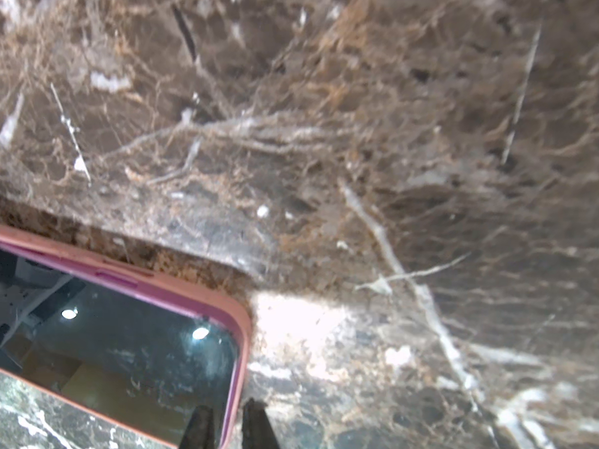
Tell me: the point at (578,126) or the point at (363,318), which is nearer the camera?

the point at (578,126)

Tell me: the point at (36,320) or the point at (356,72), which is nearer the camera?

the point at (356,72)

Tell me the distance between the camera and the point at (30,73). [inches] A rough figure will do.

around 4 inches

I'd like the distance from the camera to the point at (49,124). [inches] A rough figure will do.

around 4 inches

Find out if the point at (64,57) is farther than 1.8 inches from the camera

yes

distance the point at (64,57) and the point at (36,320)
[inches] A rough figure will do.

around 4 inches

